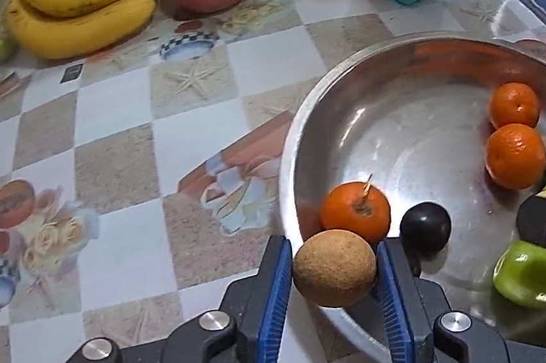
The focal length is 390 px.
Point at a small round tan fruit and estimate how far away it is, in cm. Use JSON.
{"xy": [335, 266], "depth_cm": 11.2}
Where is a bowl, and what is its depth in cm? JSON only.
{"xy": [399, 116], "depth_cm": 26.1}
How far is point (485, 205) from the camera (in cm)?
22.6
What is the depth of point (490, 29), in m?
0.322
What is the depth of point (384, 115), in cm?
26.0
